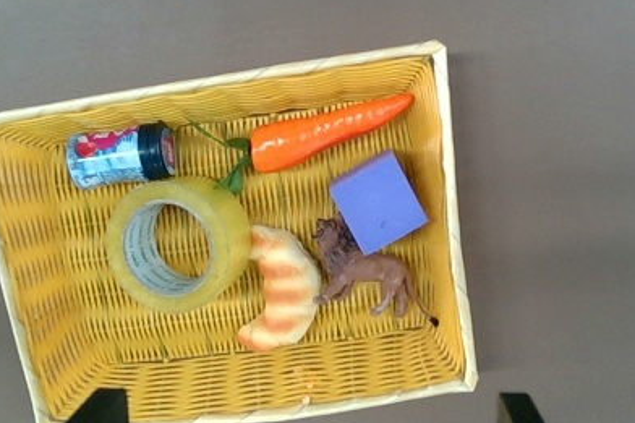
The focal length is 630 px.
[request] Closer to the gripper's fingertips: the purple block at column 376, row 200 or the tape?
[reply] The purple block.
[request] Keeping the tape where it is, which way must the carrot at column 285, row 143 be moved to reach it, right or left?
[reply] Left.
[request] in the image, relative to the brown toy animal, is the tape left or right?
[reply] Left.
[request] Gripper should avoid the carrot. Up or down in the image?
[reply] Down.
